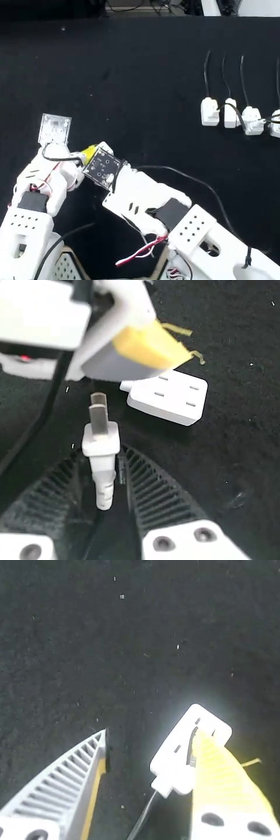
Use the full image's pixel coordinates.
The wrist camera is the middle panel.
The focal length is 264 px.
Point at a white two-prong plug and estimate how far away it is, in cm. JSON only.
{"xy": [99, 440], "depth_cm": 11.6}
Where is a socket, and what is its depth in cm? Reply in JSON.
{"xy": [166, 397], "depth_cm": 16.9}
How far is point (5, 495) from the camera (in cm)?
15.9
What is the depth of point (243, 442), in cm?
19.0
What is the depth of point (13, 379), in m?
0.178
